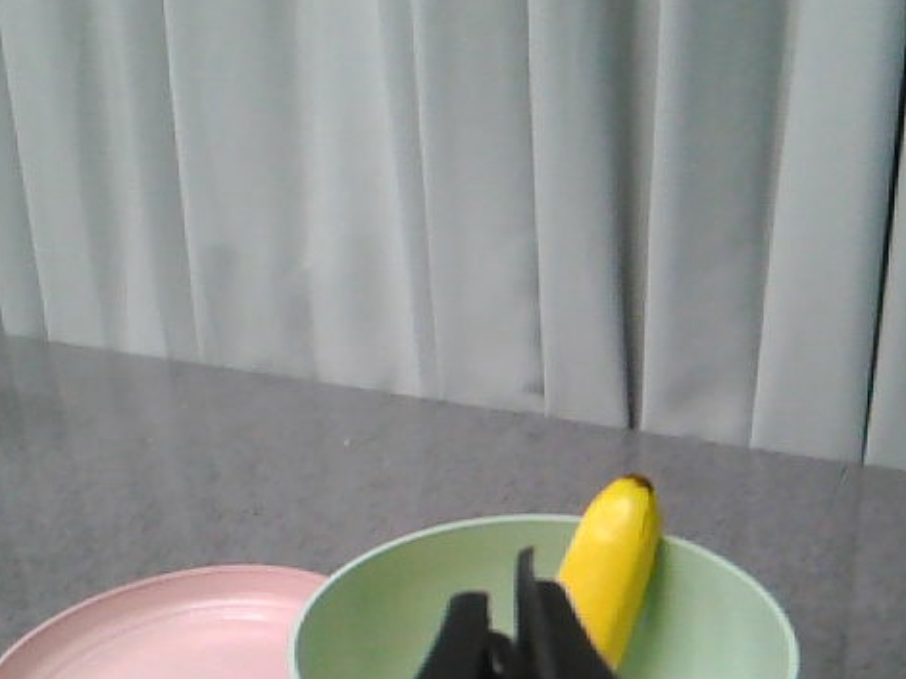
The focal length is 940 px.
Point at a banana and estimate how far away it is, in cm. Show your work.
Pixel: (610, 556)
Opposite edges: (567, 551), (647, 578)
Span in the image = √((647 − 567)² + (578 − 551)²) = 84 px
Real span ≈ 3.8 cm
Depth = focal length × real span ÷ span in the image = 940 × 3.8 ÷ 84 = 42.5 cm
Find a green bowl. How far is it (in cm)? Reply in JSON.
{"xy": [710, 668], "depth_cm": 42.8}
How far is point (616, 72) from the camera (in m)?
0.778
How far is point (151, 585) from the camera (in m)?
0.558
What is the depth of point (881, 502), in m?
0.708
